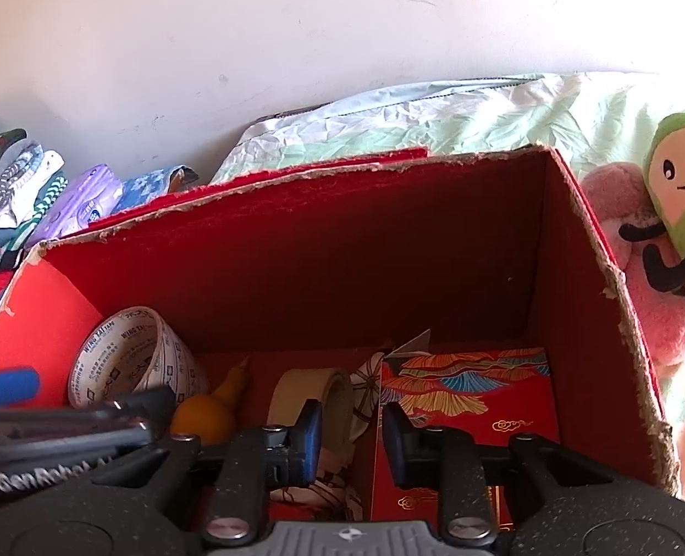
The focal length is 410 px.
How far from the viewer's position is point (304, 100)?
0.551 metres

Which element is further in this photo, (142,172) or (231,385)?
(142,172)

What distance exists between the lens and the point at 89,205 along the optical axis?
48.9 centimetres

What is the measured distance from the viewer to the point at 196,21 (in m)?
0.468

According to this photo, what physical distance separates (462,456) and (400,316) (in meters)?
0.145

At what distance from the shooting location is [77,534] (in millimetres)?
45

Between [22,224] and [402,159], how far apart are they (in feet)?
2.024

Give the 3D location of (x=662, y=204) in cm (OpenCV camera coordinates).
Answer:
(18.6, -4.7, 18.4)

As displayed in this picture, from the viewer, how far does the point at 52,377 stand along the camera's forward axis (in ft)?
0.684

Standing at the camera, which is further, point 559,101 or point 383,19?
point 383,19

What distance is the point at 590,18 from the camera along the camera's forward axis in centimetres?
37.7

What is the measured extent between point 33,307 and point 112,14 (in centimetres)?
51.1

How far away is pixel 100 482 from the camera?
0.062m

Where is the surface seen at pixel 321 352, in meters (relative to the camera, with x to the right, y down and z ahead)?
(-0.013, 0.047, 0.256)

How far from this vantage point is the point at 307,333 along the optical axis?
0.807 feet

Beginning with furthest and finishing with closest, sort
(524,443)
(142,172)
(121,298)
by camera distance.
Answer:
(142,172), (121,298), (524,443)

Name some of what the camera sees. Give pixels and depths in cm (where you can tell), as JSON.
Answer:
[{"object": "beige tape roll", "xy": [320, 396]}, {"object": "red cardboard box", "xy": [462, 238], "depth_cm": 17.6}]

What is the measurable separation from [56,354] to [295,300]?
0.534 ft
